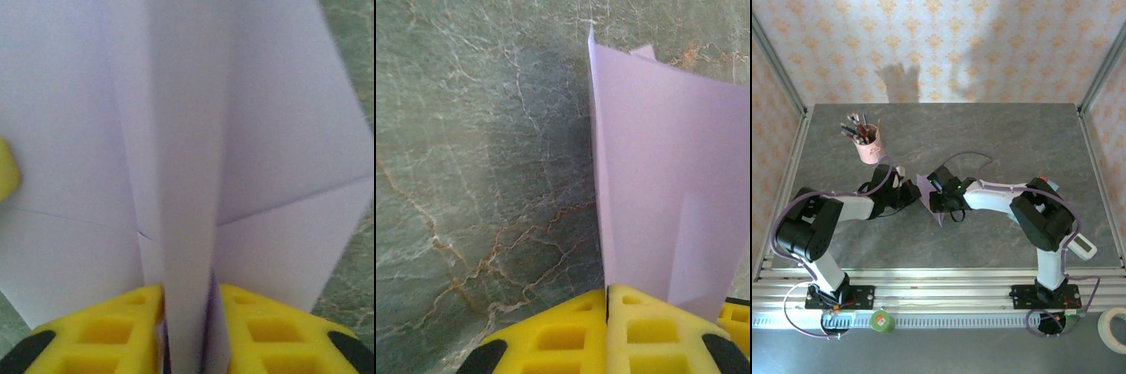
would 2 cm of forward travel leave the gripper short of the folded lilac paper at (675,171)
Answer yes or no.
yes
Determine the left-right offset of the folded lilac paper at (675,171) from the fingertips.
Around 2.5 cm to the right.
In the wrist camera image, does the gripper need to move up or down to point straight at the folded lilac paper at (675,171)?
Up, in the camera frame.
